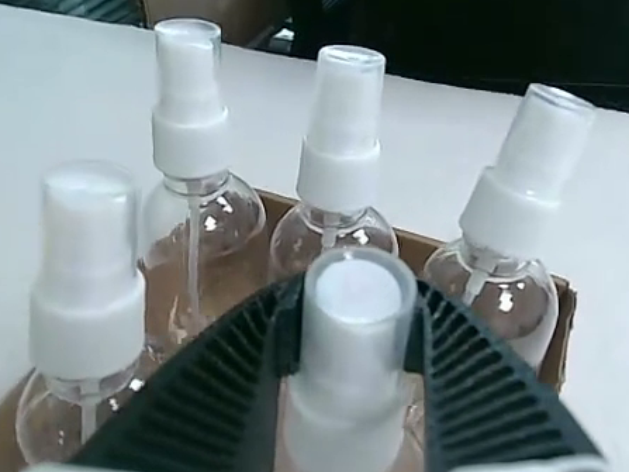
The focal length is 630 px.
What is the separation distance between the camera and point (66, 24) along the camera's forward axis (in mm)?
654

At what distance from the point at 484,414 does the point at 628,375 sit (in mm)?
257

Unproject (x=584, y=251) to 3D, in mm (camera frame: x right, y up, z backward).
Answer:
(163, -10, -372)

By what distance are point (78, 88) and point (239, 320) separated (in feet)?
1.651

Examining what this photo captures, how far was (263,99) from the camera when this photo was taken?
0.564 metres

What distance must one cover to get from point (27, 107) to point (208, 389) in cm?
50.2

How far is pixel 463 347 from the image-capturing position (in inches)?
4.25

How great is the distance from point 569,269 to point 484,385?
0.952ft

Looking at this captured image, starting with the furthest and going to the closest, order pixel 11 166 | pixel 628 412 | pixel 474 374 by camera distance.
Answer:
pixel 11 166 → pixel 628 412 → pixel 474 374

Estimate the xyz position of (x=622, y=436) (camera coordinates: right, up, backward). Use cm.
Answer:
(14.1, -9.1, -28.5)

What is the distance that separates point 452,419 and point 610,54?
614 millimetres

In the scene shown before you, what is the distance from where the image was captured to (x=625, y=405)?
0.297 metres

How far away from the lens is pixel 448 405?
9.5cm

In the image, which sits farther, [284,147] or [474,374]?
[284,147]

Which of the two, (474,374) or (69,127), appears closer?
(474,374)

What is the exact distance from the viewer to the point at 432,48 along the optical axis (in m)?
0.668

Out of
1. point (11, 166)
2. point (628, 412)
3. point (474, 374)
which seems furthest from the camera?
point (11, 166)

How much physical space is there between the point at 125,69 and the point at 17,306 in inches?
11.34

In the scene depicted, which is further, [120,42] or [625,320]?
[120,42]

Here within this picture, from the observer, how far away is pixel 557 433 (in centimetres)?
8.7

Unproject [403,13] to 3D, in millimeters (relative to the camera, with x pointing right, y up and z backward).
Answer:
(93, 234, -652)

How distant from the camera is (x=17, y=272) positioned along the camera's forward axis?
1.301ft

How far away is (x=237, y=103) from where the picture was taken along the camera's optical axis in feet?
1.832
